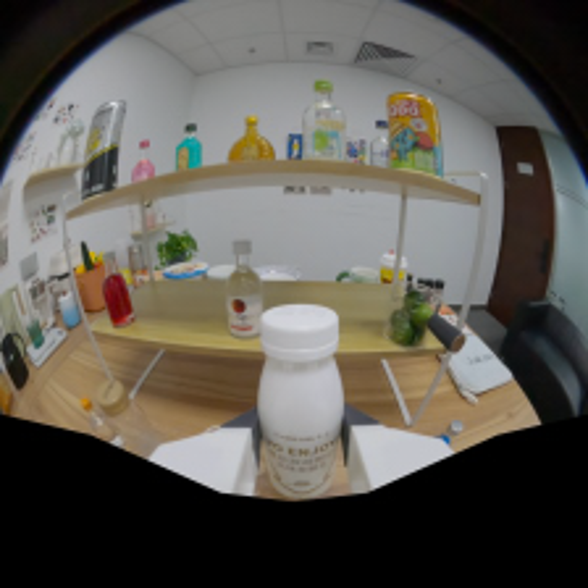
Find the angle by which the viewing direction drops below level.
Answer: 24 deg
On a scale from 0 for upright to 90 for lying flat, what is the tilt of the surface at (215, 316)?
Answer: 90 deg
